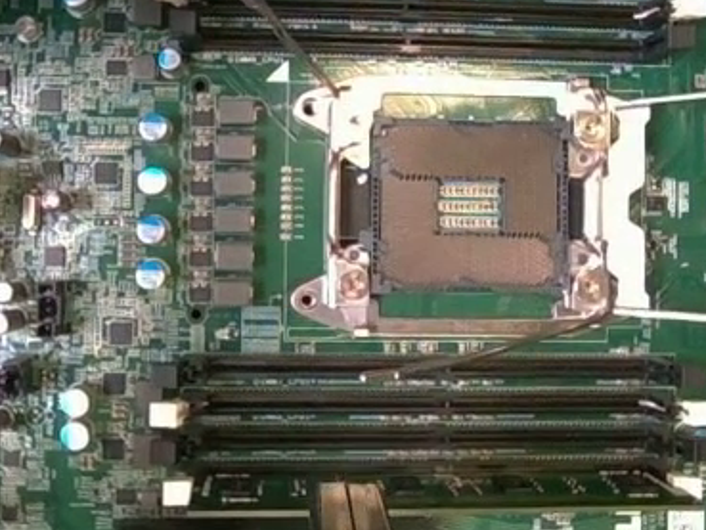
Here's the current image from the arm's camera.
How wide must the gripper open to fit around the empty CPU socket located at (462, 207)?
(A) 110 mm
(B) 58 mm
B
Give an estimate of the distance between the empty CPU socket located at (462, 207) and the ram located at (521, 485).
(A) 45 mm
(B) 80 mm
B
